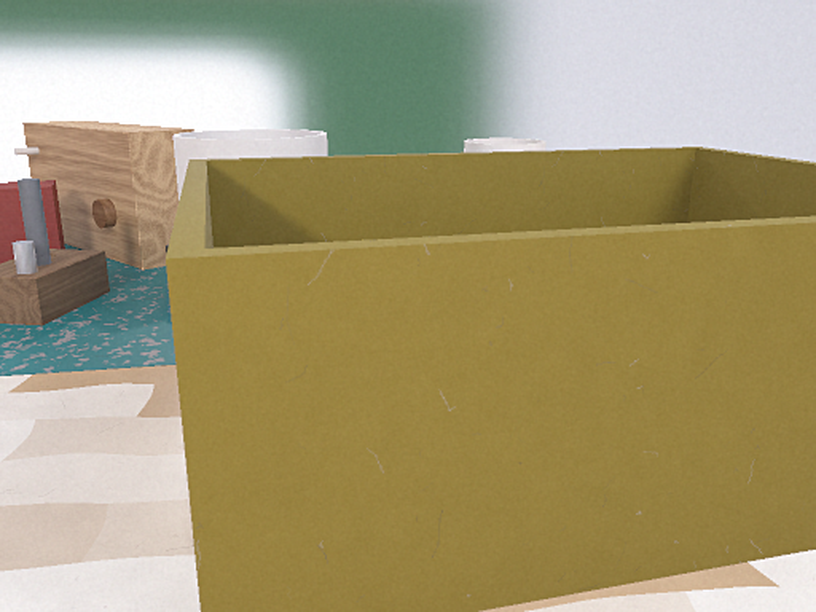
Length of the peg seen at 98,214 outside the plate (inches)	0.4
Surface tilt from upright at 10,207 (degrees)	0
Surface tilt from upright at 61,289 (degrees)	0
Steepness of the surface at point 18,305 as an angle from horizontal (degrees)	90
